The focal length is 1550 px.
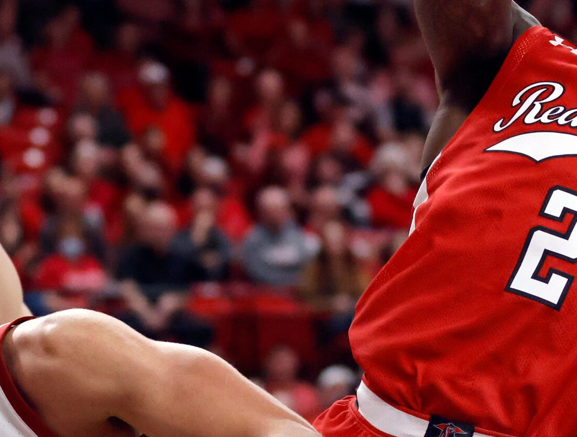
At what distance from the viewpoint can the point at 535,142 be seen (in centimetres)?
262

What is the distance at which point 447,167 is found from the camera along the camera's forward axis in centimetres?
271

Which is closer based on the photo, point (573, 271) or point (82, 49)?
point (573, 271)

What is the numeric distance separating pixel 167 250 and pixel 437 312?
6876 millimetres

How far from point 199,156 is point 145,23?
10.2 feet

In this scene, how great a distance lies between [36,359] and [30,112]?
8.81 metres

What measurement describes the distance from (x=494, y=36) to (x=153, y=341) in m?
0.80

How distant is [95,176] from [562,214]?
789cm

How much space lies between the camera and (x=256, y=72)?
12.9 metres

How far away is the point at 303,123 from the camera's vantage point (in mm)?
12706

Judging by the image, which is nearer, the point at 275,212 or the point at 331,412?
the point at 331,412

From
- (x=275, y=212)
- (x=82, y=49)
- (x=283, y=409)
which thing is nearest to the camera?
(x=283, y=409)

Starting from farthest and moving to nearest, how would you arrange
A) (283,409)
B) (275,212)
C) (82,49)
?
(82,49)
(275,212)
(283,409)

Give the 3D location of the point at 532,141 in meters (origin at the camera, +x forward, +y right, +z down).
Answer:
(2.63, 0.42, -0.13)

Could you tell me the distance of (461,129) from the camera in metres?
2.75

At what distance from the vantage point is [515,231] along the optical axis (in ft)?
8.34

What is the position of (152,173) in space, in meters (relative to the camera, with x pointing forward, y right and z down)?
(10.09, -0.88, -0.29)

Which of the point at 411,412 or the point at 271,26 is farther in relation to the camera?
the point at 271,26

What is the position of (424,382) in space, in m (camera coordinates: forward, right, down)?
(2.52, 0.22, 0.27)

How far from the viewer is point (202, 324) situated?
8.79 meters

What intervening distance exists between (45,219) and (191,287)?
0.97 m

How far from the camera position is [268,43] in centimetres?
1346

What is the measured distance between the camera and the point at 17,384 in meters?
2.71
